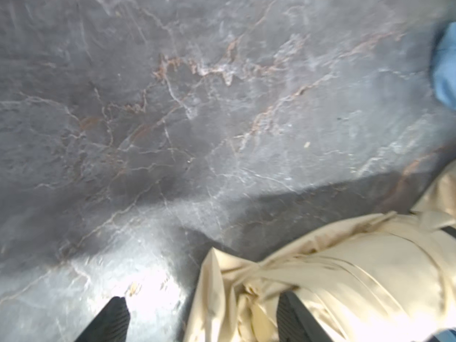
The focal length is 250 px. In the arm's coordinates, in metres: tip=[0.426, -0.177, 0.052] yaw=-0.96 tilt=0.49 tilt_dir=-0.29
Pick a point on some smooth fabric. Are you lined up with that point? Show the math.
Smooth fabric: pixel (390, 283)
Spot straight below the gripper: (174, 266)
Gap right in the image ≈ 0.101 m
Gap up in the image ≈ -0.008 m
Image right, in the arm's axes = (cos(yaw), sin(yaw)) = (cos(-0.96), sin(-0.96)) = (0.574, -0.819)
Image up, in the arm's axes = (-sin(yaw), cos(yaw)) = (0.819, 0.574)
Move = gap right × image right + gap up × image up = 0.101 × (0.574, -0.819) + (-0.008) × (0.819, 0.574) = (0.051, -0.087) m
Target = tip + move = (0.426, -0.177) + (0.051, -0.087) = (0.477, -0.264) m
Length of the move = √(0.051² + (-0.087)²) = 0.101 m
Lined up (within 0.02 m)? 0.101 ≥ 0.02, so no
